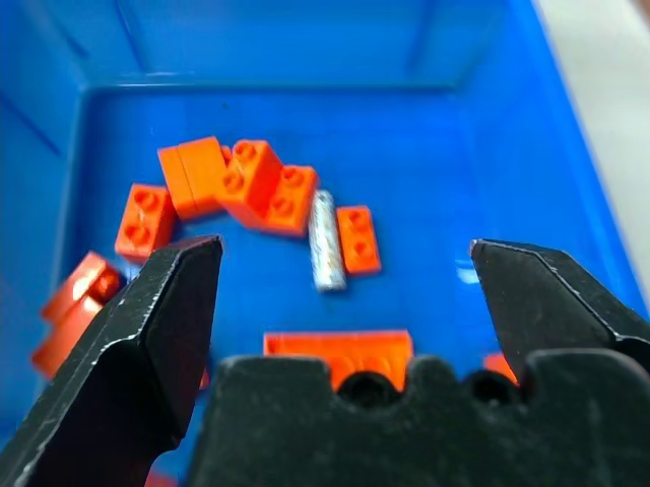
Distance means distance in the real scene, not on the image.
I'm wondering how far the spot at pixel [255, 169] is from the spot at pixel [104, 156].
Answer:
8.1 cm
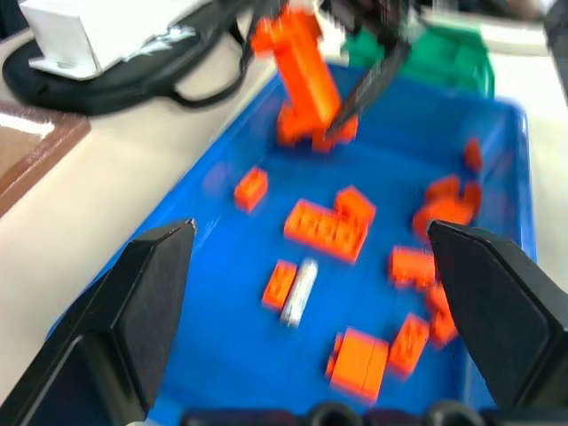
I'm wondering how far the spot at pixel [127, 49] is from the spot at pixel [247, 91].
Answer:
14.2 cm
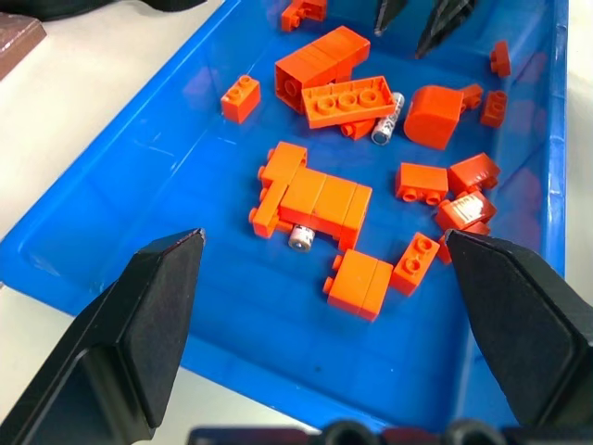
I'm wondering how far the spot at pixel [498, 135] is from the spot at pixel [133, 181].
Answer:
24.3 cm
